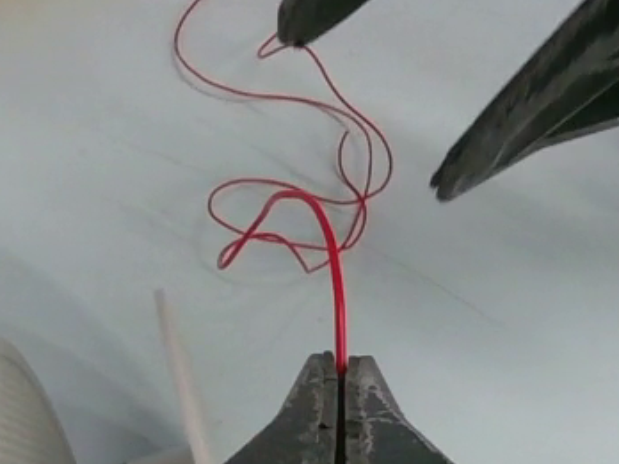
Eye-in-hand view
[request] Camera-to-spot at pixel 203,258 range (cm)? Return JSON.
[reply] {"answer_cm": 44.1}
[request] Camera-to-spot at pixel 586,431 range (cm)? Return JSON.
[reply] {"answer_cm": 40.8}
[request] Camera-to-spot at pixel 116,287 range (cm)? Return JSON.
[reply] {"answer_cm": 43.2}
[request] Camera-to-spot at pixel 249,20 range (cm)? Return JSON.
[reply] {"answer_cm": 51.9}
[request] Camera-to-spot at pixel 570,166 range (cm)? Return JSON.
[reply] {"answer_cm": 48.2}
[request] Camera-to-spot at pixel 136,267 range (cm)? Return JSON.
[reply] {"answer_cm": 43.7}
